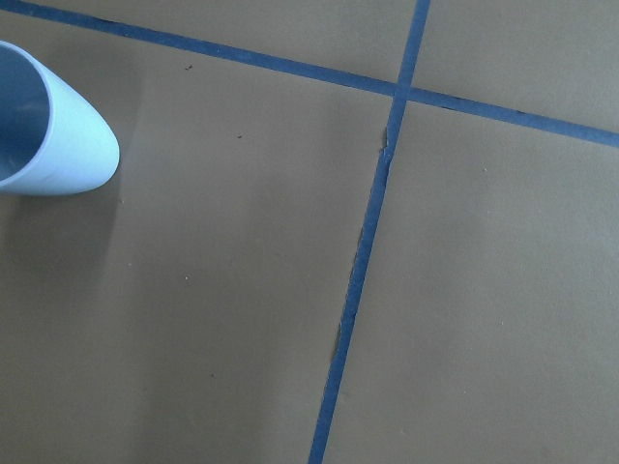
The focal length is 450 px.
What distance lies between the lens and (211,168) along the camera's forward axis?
0.333 m

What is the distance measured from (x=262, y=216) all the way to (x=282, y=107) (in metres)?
0.082

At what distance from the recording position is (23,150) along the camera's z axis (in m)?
0.312

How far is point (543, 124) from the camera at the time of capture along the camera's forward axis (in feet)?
1.085

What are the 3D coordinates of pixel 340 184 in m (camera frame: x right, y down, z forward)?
(0.022, -0.034, 0.331)

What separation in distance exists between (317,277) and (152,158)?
0.500 feet

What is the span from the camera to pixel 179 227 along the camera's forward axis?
332 mm

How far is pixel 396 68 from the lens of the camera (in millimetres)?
333

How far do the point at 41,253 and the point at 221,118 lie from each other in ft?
0.551

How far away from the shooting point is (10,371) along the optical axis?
0.331 metres

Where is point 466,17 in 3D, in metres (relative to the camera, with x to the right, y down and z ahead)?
(0.117, -0.159, 0.334)

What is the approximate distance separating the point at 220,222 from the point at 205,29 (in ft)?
0.480

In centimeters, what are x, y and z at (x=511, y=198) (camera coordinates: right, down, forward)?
(14.7, -2.3, 32.9)

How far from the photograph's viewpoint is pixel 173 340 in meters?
0.330

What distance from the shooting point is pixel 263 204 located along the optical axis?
33.2cm

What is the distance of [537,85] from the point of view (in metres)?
0.332

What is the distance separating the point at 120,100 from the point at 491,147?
279 millimetres

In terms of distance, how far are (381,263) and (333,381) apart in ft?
0.306
